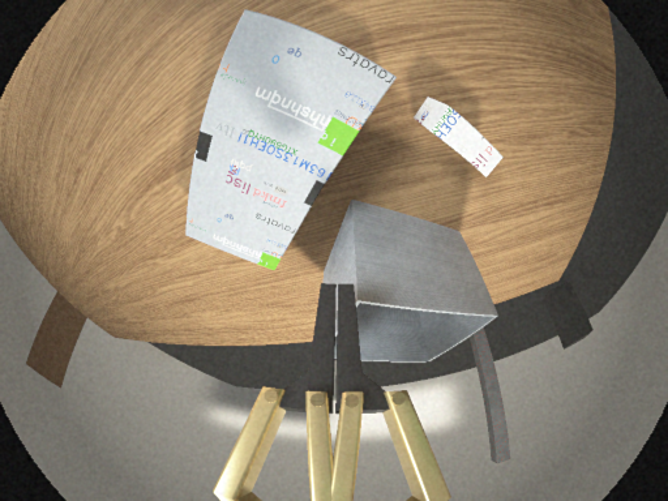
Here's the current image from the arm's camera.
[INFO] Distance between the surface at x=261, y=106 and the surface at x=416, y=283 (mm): 143
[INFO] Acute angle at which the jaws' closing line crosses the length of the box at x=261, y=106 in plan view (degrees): 61
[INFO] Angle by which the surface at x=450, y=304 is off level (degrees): 89
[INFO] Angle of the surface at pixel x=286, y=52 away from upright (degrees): 90
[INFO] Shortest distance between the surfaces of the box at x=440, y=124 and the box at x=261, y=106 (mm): 35
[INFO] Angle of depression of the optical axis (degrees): 45
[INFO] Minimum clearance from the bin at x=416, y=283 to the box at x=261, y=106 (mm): 36
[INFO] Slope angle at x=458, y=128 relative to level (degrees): 0
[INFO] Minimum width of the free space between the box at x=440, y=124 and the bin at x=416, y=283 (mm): 73
